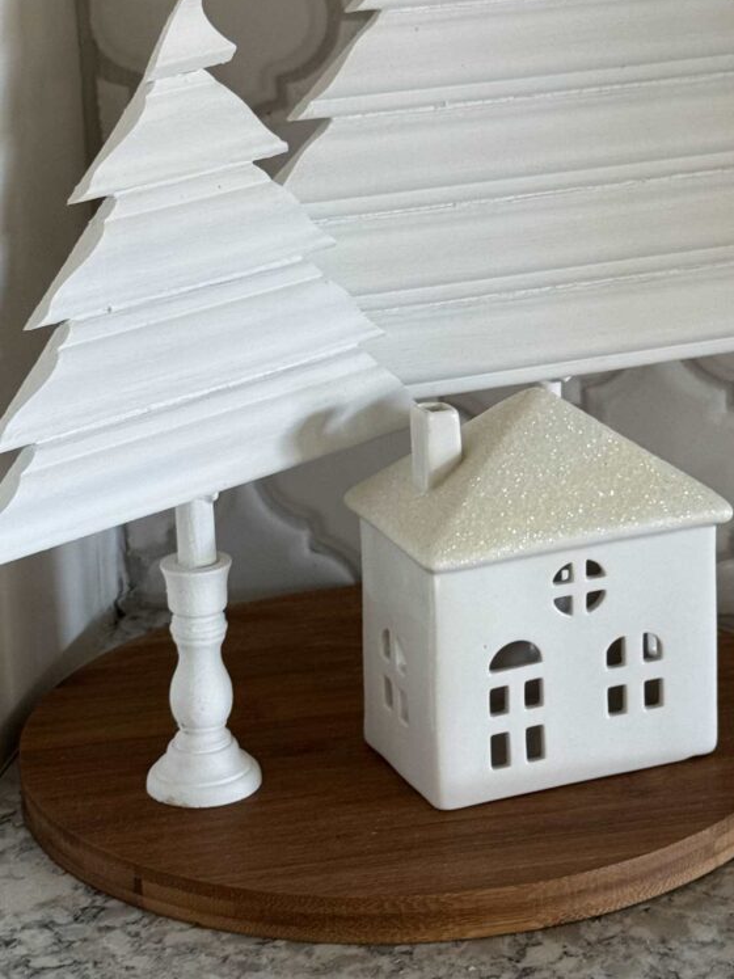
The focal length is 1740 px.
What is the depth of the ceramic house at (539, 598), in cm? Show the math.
Edges: (539, 386), (539, 792)
Physical span ≈ 16.7 cm
Apparent span = 792 - 386 = 406 px
Distance from the camera = focal length * physical span / apparent span = 1740 * 16.7 / 406 = 71.6 cm
